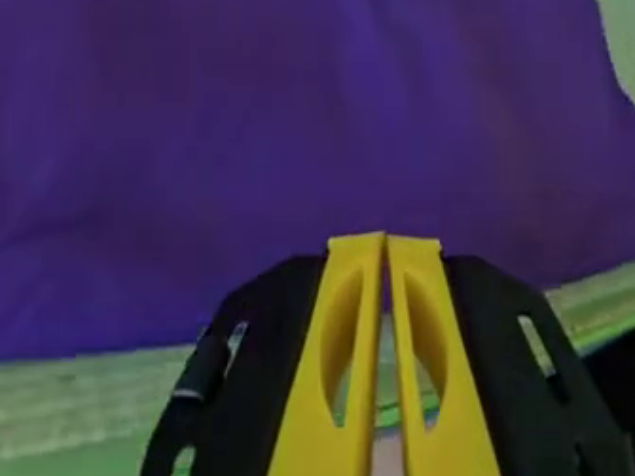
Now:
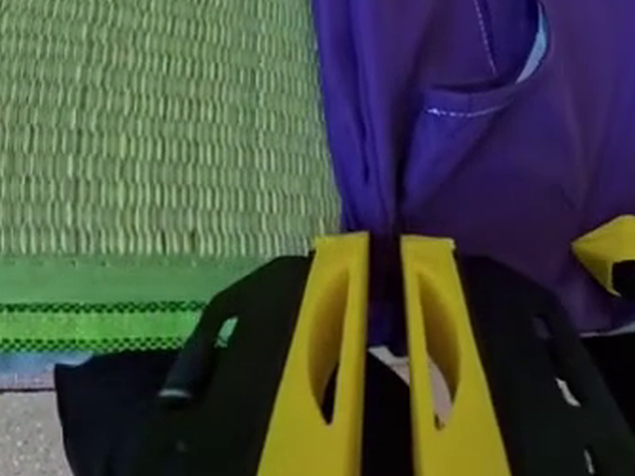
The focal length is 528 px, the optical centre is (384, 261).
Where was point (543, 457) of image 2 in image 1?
on the gripper
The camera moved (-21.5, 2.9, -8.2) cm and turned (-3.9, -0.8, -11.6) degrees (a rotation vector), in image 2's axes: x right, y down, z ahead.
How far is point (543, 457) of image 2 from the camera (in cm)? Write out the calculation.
Match in image 1: it moves with the camera, so can't triangulate
Depth by eye: about 7.4 cm
